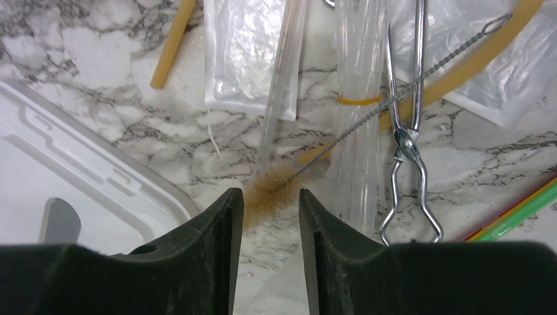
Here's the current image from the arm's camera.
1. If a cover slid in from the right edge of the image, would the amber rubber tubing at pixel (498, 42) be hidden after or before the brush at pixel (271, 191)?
Before.
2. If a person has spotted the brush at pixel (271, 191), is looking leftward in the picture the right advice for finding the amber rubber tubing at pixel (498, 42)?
No.
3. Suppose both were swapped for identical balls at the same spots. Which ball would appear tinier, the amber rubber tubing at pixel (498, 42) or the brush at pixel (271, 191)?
The brush.
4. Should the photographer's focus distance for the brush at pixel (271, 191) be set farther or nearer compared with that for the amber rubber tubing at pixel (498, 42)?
Farther.
